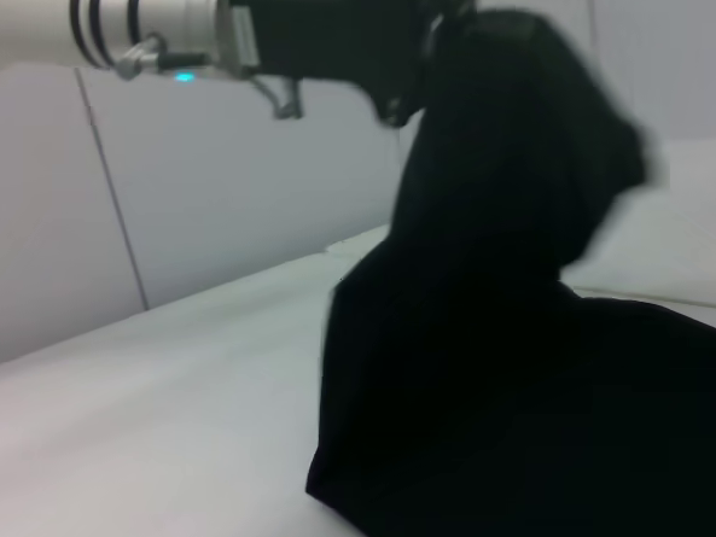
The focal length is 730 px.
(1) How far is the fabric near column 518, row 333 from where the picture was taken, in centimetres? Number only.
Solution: 49.2
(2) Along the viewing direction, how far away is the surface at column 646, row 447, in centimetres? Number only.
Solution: 35.6
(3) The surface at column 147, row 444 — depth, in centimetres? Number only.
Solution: 49.0
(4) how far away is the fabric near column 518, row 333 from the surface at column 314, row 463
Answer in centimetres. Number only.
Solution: 17.1
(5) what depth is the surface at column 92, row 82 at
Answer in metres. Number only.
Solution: 0.813
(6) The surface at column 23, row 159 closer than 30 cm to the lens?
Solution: nope
